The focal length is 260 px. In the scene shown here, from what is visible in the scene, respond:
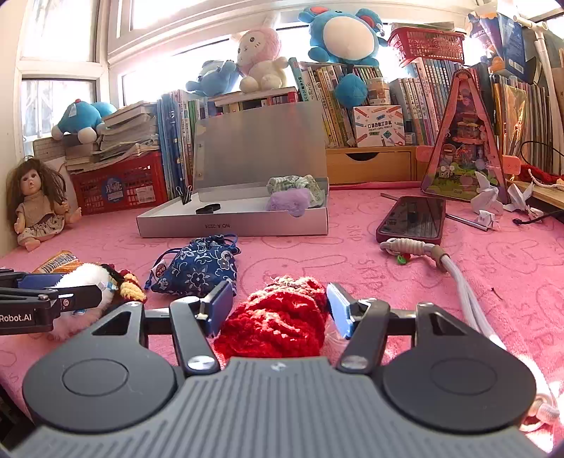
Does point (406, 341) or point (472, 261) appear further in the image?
point (472, 261)

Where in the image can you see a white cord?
[458, 278]

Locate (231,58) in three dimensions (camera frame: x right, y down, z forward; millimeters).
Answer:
(-148, -521, 698)

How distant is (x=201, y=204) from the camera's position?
0.564 meters

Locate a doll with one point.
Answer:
(39, 204)

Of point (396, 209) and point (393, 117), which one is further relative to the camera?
point (393, 117)

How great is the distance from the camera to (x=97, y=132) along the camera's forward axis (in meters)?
0.625

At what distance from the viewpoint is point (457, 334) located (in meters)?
0.063

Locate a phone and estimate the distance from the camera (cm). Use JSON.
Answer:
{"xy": [412, 218], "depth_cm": 30.9}

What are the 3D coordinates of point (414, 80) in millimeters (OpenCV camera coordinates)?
(324, -343, 501)

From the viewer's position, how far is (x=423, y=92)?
0.509 metres

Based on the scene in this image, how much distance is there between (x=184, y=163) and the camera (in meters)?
0.632

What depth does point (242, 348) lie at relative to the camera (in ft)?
0.324

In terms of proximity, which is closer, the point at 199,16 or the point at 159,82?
the point at 199,16

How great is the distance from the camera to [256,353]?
96 millimetres

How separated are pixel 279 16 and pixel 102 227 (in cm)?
77.2

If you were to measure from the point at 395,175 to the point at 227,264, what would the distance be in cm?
47.9

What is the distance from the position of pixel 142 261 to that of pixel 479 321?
35.7 centimetres

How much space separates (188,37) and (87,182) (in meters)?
0.594

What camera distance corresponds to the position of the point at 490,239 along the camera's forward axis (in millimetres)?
251
